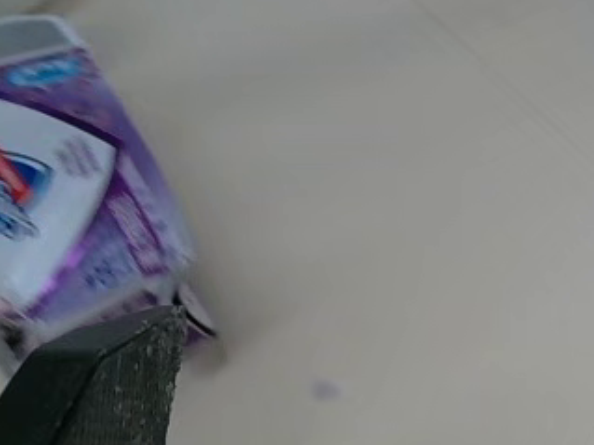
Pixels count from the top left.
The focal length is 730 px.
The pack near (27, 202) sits one hundred seventy-seven millimetres from the camera.
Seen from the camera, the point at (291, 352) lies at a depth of one hundred ninety millimetres.
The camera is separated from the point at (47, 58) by two hundred seventeen millimetres.
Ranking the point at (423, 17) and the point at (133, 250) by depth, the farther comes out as the point at (423, 17).
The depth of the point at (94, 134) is one hundred ninety-three millimetres.
